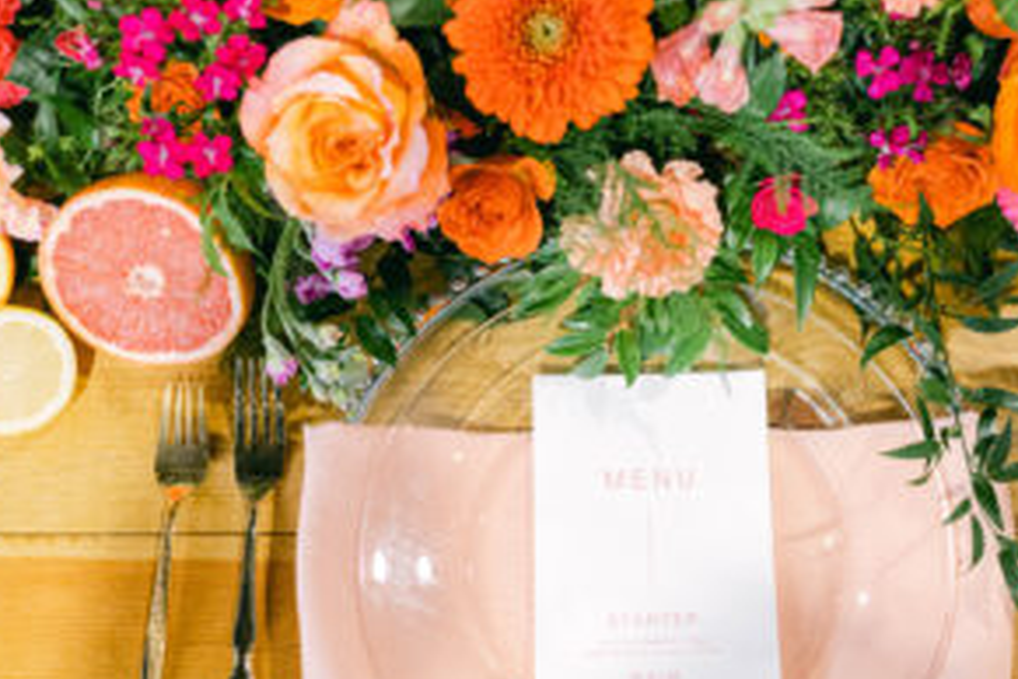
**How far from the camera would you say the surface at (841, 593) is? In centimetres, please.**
67.2

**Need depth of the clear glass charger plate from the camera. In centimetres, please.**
67.5

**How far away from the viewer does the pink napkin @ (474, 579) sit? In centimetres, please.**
67.3

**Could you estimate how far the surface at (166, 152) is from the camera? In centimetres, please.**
58.8

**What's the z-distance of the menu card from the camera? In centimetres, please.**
66.3

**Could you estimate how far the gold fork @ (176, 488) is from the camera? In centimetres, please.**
68.9

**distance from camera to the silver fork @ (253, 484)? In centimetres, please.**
68.3

